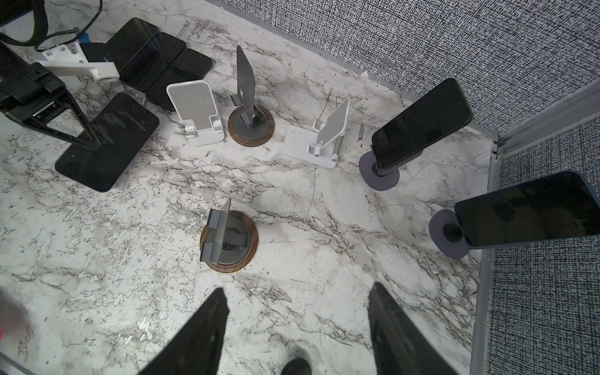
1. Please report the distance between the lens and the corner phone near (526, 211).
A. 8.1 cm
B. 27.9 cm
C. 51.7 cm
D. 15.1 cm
B.
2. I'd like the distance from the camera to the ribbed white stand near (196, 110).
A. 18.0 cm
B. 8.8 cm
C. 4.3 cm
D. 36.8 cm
D.
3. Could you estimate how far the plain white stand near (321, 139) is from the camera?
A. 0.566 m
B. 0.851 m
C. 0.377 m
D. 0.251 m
C.
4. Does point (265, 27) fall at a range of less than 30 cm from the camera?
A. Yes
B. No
B.
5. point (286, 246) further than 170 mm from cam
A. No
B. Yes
B.
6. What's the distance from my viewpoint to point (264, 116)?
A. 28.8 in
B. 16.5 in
B.
